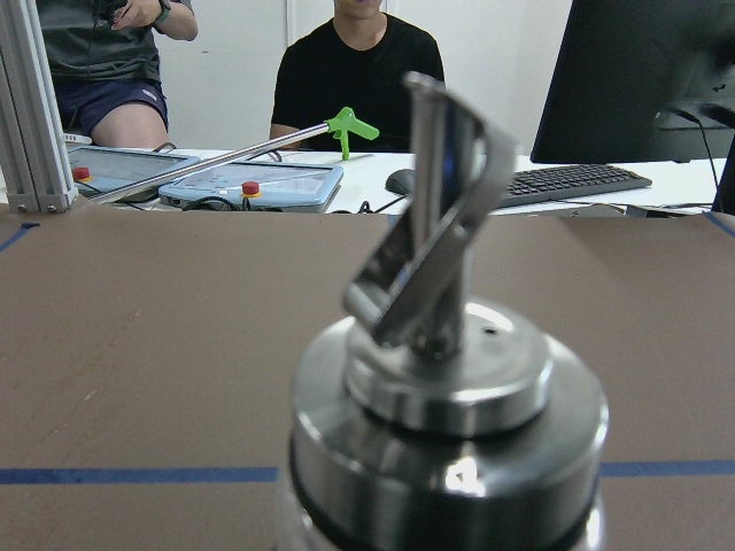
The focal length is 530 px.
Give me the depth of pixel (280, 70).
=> About 150.1 cm from the camera.
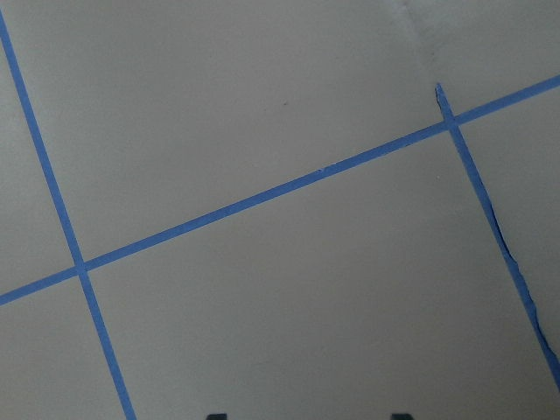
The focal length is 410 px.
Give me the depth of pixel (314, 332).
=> About 40.0 cm from the camera.
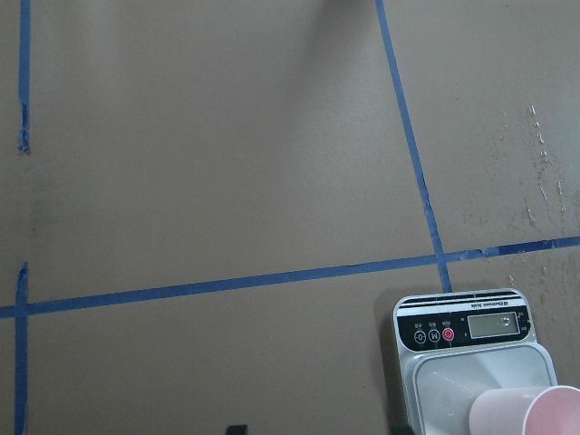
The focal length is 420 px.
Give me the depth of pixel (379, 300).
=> About 42.2 cm from the camera.
